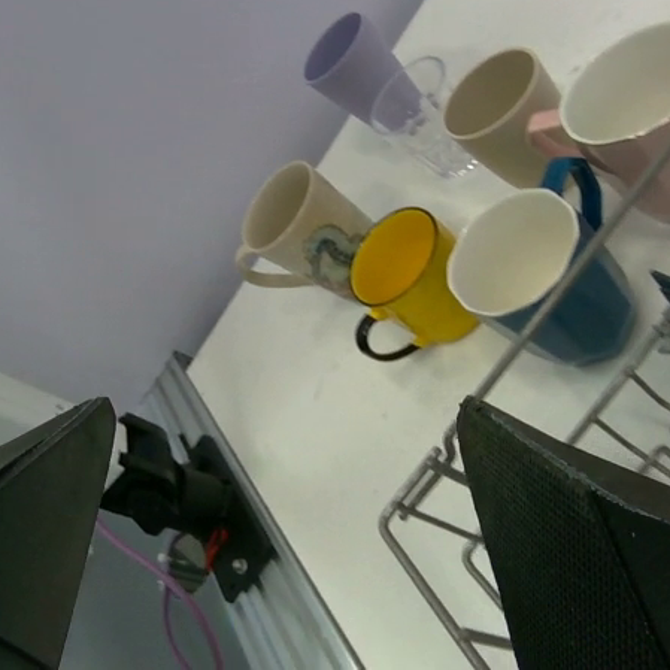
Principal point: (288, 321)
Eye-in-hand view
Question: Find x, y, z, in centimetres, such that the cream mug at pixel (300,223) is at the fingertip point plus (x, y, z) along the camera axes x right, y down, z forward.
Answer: (1.2, -10.0, 34.3)

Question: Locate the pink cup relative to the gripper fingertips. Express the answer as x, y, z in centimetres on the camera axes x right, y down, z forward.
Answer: (21.6, -15.8, 20.6)

